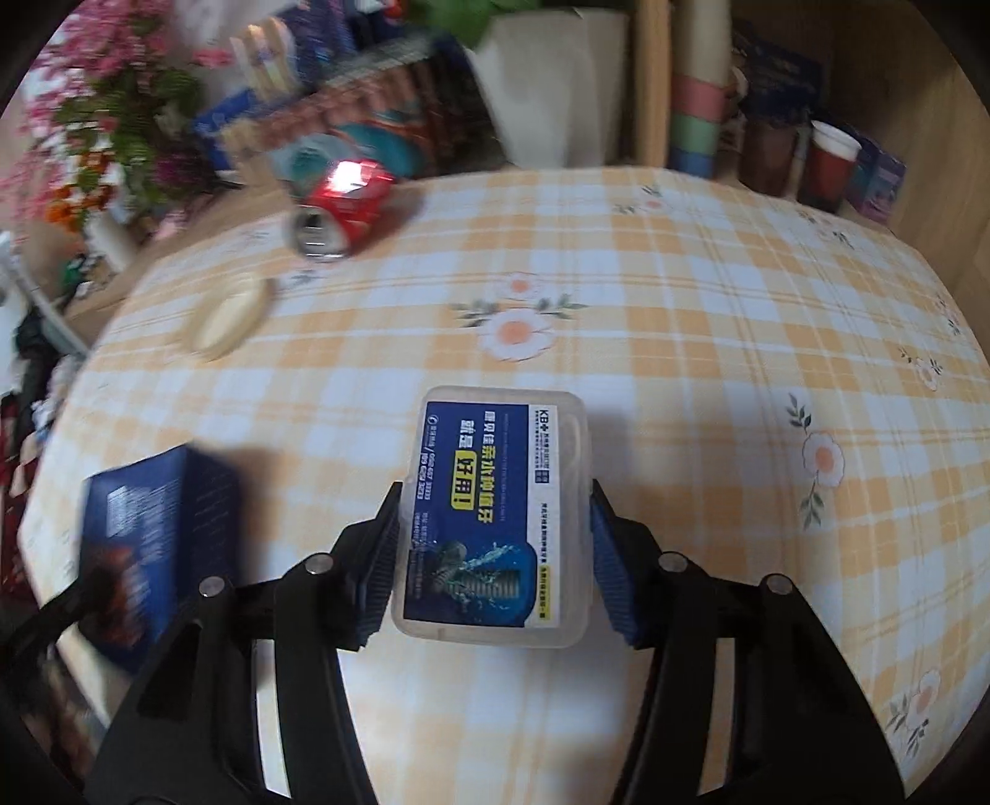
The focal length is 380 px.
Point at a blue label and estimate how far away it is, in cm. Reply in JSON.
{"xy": [495, 508], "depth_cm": 10.0}
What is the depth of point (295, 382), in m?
0.205
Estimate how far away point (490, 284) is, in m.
0.226
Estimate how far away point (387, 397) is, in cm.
18.8
